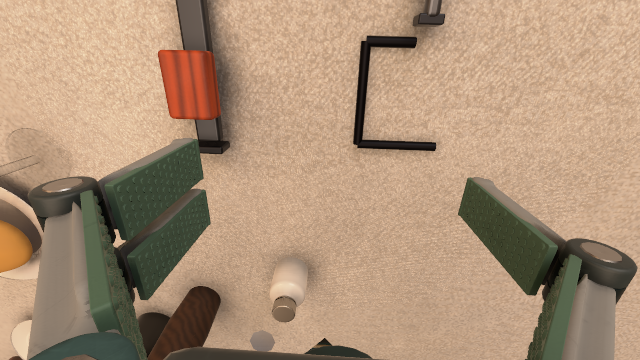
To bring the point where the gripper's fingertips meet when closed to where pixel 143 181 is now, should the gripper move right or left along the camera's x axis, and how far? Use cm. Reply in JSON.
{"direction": "left", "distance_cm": 8.5}

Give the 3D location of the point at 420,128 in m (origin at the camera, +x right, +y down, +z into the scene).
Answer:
(0.128, -0.065, 0.348)

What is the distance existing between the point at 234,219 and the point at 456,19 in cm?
38.6

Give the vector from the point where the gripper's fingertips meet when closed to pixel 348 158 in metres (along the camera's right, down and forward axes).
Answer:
(0.031, -0.035, 0.193)

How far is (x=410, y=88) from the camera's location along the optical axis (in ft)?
1.081

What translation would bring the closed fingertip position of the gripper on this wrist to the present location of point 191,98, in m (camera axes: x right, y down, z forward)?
(-0.144, -0.093, 0.116)

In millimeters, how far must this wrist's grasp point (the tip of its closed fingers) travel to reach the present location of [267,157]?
216

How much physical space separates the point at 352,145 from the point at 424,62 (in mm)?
127

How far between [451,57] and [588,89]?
168mm

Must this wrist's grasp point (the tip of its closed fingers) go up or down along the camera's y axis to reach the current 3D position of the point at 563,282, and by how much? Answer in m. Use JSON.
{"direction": "down", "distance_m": 0.027}

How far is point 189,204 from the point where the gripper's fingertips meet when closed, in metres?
0.086

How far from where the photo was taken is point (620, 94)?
1.058 feet

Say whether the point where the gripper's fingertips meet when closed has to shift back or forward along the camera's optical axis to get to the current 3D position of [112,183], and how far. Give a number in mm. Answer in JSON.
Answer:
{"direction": "back", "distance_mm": 69}

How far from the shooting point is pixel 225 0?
0.300 meters

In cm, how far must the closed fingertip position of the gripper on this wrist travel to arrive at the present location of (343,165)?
20.1

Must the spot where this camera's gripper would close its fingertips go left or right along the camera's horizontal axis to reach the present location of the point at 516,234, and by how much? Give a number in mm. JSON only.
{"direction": "right", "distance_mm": 81}

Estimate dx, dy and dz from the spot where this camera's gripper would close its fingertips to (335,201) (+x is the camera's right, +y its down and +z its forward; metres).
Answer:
(0.015, 0.025, 0.221)

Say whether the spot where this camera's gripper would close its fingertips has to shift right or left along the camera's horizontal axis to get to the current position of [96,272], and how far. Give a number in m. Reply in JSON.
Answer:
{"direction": "left", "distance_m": 0.059}

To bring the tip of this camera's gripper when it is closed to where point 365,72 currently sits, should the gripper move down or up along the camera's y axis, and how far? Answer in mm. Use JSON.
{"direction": "up", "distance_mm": 131}

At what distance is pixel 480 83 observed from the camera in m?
0.324
